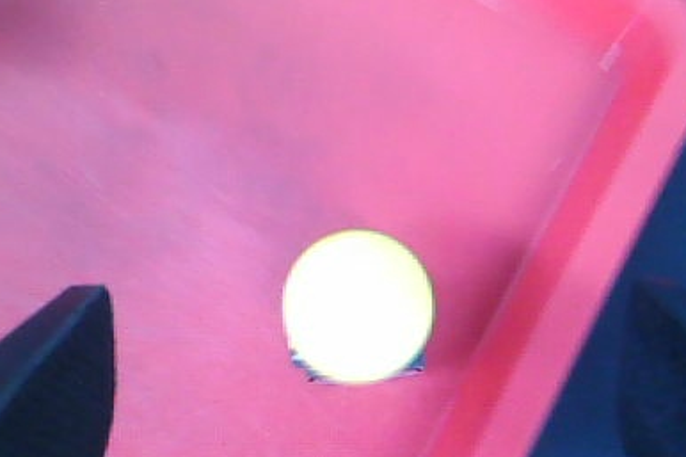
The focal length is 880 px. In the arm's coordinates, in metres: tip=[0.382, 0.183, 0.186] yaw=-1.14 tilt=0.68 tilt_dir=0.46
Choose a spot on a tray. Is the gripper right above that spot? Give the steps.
Tray: pixel (265, 22)
Where the gripper would land: (366, 381)
Error right in the image ≈ -0.042 m
Error up in the image ≈ 0.139 m
Image right, in the arm's axes = (cos(yaw), sin(yaw)) = (cos(-1.14), sin(-1.14)) = (0.418, -0.909)
Image up, in the arm's axes = (-sin(yaw), cos(yaw)) = (0.909, 0.418)
Move = error right * image right + error up * image up = -0.042 * (0.418, -0.909) + 0.139 * (0.909, 0.418) = (0.109, 0.096) m
Goal = tip + move = (0.382, 0.183) + (0.109, 0.096) = (0.491, 0.279) m
Length of the move = sqrt(0.109^2 + 0.096^2) = 0.145 m
Lined up (within 0.02 m)? 0.145 >= 0.02, so no
